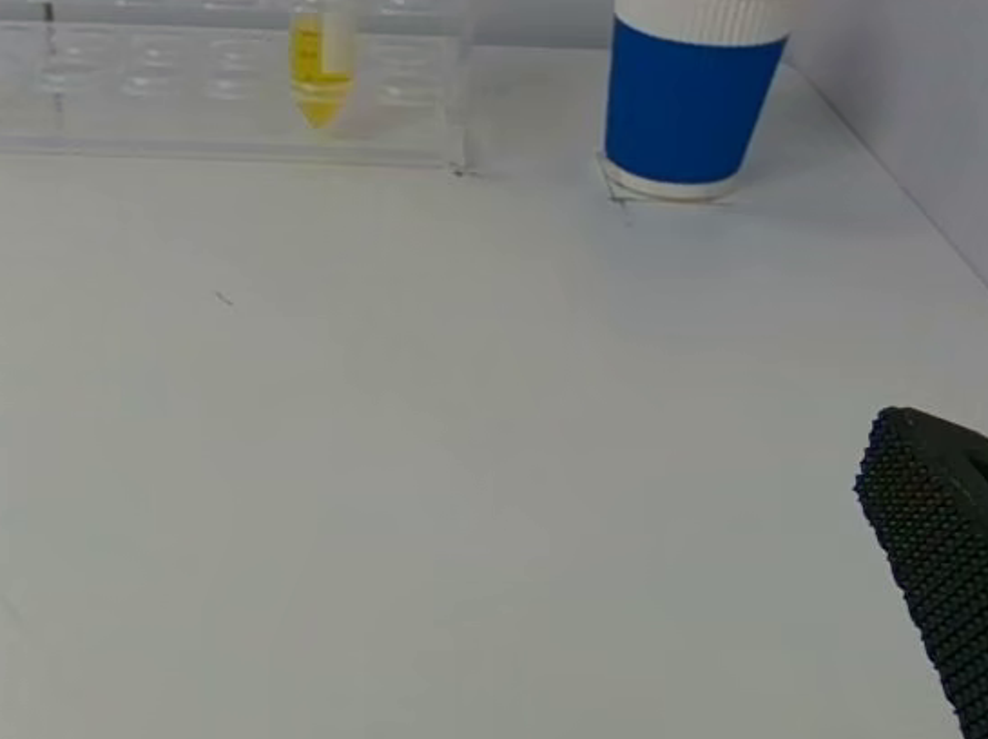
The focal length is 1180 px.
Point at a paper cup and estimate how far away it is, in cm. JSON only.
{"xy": [700, 31], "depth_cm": 45.0}
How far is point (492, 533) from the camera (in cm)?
33.1
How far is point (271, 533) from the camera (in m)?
0.328
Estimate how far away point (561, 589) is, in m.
0.315
